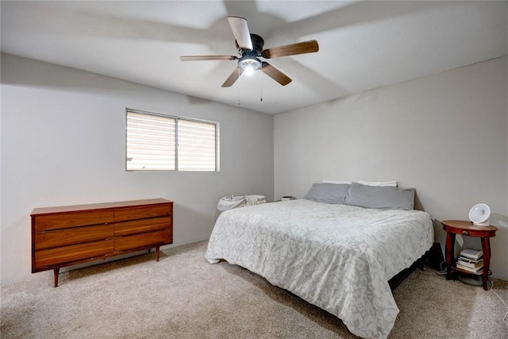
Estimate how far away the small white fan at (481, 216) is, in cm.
230.5
